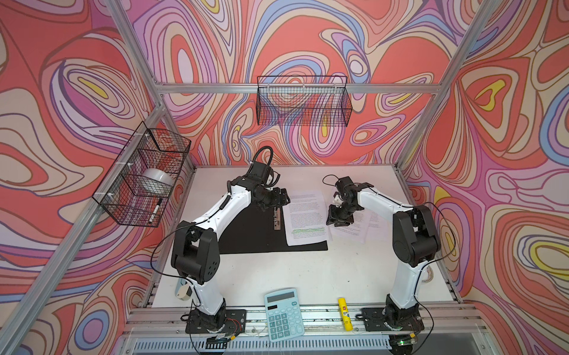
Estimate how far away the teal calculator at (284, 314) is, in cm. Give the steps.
Opposite edges: (266, 318), (301, 311)
Real size: about 11.9 cm
Size in pixels = sqrt((301 - 266)^2 + (318 - 311)^2) = 36 px
Focal length: about 220 px
Depth = focal length * real size / size in pixels = 220 * 11.9 / 36 = 72.7 cm
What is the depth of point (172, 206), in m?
1.074
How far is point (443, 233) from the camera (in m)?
0.915
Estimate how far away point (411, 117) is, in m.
1.067
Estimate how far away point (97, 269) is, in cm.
64.0
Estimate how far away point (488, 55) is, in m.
0.732
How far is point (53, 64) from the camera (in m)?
0.527
